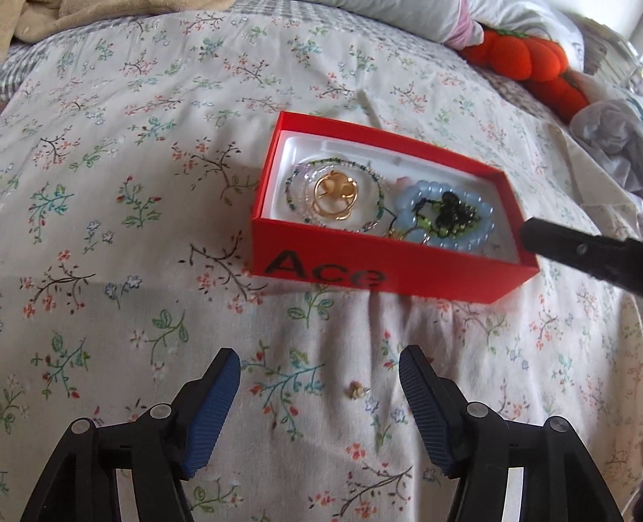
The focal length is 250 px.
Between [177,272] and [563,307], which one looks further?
[563,307]

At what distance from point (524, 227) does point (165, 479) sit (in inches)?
7.19

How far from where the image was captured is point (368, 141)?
0.626ft

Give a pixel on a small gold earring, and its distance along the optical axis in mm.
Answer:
(356, 388), 159 mm

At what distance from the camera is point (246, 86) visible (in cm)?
29.3

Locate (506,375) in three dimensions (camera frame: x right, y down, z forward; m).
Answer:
(0.134, 0.077, 0.177)

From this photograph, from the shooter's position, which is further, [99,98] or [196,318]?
[99,98]

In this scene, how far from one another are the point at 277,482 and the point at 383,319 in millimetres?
117

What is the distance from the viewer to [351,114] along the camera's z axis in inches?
11.29

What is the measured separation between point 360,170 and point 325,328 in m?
0.103

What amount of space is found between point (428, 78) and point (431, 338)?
15.29 inches

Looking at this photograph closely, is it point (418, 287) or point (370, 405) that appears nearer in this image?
point (370, 405)

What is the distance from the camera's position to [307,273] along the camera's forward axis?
0.570 feet

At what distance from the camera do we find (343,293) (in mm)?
185

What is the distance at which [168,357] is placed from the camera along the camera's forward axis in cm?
13.8

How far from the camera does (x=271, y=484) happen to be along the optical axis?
12.0cm

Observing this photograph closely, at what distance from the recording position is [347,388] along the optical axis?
15.7cm

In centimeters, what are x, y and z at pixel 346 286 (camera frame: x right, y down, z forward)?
(1.5, 1.0, 18.7)

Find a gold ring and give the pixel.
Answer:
(335, 195)
